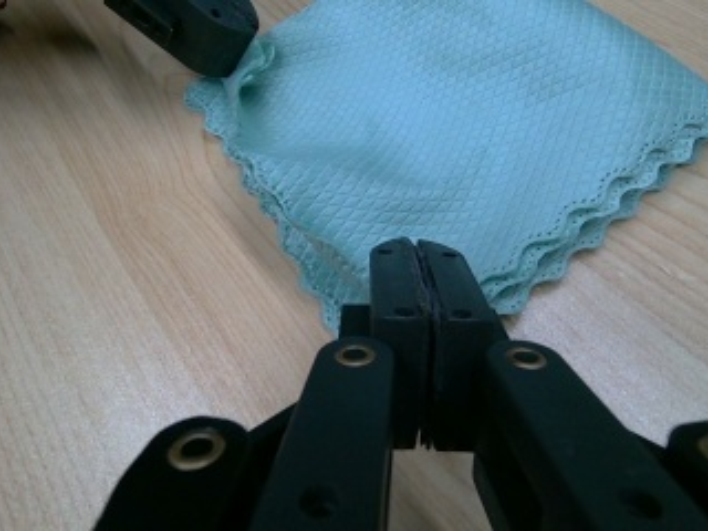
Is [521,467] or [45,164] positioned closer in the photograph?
[521,467]

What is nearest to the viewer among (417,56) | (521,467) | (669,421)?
(521,467)

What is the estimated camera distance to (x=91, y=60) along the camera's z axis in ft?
0.610

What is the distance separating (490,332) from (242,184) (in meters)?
0.096

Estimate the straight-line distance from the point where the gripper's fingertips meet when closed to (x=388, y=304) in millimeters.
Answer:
35

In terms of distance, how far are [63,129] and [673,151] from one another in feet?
0.629

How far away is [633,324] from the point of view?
10.8cm

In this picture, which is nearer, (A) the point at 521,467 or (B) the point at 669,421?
(A) the point at 521,467

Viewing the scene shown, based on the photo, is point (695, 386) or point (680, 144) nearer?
point (695, 386)

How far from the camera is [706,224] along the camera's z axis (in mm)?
118

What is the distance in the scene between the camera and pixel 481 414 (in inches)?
2.88

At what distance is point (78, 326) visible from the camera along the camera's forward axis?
0.128 metres

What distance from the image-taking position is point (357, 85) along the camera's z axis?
0.487 feet

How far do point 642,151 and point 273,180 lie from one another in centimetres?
9.8

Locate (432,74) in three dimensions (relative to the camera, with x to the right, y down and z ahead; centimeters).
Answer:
(2.4, -5.7, 14.2)

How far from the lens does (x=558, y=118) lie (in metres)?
0.133

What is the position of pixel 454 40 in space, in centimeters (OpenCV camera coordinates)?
(3.0, -6.7, 14.2)

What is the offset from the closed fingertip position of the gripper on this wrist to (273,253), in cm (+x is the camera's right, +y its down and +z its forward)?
(-3.5, -1.0, 1.8)

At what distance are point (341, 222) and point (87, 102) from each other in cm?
12.2

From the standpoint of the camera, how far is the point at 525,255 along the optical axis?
4.04 inches

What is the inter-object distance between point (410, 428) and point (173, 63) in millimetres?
162

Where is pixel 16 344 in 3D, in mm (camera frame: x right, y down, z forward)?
(-88, 20, 128)

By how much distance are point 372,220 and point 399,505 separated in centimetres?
6.0

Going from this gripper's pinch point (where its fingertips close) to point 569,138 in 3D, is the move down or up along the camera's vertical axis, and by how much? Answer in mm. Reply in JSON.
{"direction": "up", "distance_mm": 42}

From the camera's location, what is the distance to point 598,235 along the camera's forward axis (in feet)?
0.393

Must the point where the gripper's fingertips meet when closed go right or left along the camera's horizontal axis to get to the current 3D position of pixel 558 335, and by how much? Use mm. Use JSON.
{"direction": "right", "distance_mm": 34}

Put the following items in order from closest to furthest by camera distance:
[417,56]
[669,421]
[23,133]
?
[669,421]
[417,56]
[23,133]
